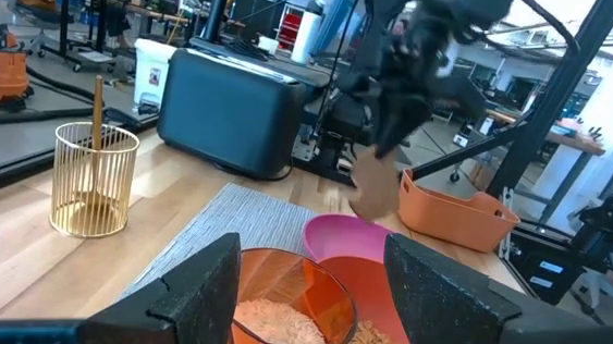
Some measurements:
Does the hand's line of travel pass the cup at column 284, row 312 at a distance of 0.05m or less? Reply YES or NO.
NO

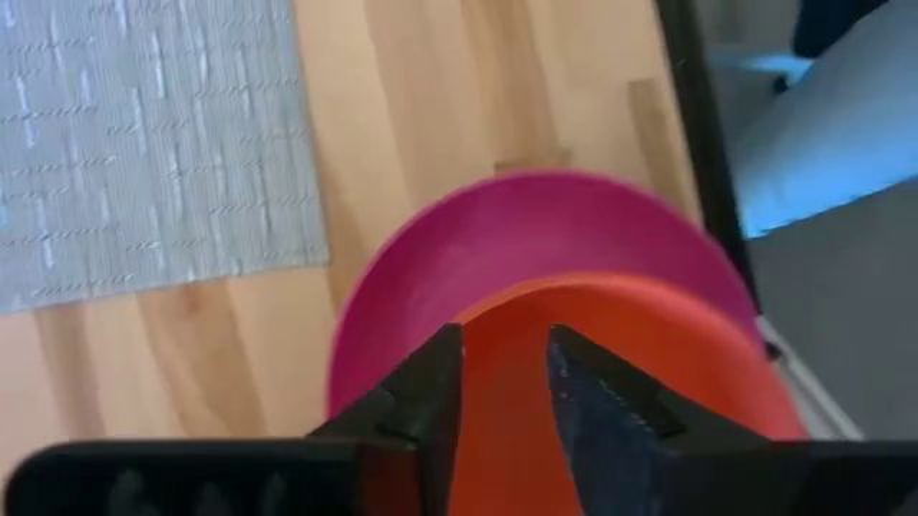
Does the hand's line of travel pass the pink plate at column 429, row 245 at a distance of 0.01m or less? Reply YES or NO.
NO

